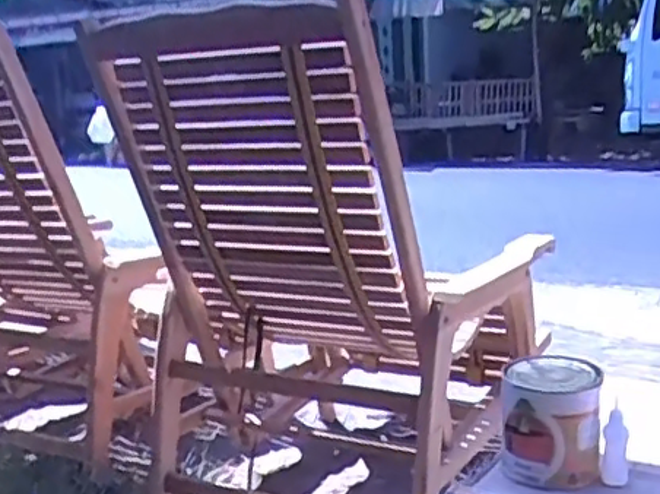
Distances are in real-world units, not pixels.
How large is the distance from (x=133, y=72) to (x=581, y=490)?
1.006m

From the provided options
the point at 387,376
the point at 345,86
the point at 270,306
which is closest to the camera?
the point at 345,86

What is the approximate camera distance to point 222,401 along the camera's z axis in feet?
5.535

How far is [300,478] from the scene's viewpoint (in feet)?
6.052

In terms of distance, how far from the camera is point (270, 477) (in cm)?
183.0

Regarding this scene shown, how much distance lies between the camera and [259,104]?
53.60 inches

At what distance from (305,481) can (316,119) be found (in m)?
0.922

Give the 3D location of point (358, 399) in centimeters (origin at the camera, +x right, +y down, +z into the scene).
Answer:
(4.7, 25.1, 133.5)

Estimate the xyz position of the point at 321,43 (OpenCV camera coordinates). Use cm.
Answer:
(-1.2, -30.7, 124.2)

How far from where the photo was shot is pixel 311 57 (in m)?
1.283

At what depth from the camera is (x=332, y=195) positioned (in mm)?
1310

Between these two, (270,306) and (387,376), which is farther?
(387,376)

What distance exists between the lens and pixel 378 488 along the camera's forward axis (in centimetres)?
169.5

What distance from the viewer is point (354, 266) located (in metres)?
1.364

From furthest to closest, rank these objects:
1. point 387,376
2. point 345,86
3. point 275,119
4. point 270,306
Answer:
point 387,376, point 270,306, point 275,119, point 345,86

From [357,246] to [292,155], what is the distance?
7.14 inches

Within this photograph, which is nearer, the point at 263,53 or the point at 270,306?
the point at 263,53

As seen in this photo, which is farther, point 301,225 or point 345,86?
point 301,225

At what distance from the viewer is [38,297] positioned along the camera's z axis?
2034 millimetres

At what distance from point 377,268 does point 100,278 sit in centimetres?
71.2

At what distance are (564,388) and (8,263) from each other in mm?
1529

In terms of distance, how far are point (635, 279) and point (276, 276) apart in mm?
1725

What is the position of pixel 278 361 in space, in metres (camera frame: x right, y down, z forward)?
(-0.132, 0.292, 2.074)
